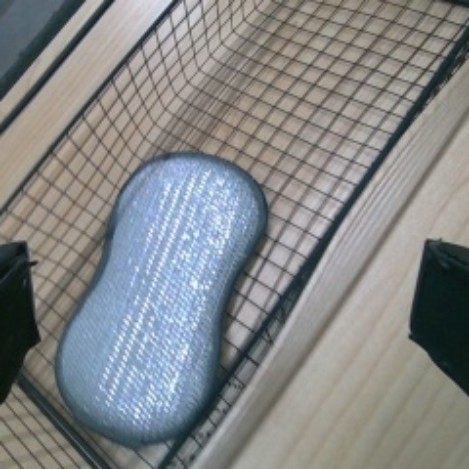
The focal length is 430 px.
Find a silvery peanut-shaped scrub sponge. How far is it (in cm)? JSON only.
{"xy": [169, 298], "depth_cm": 24.3}
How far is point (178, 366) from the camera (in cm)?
23.0
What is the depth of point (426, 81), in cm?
26.8
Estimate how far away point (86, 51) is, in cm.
37.1
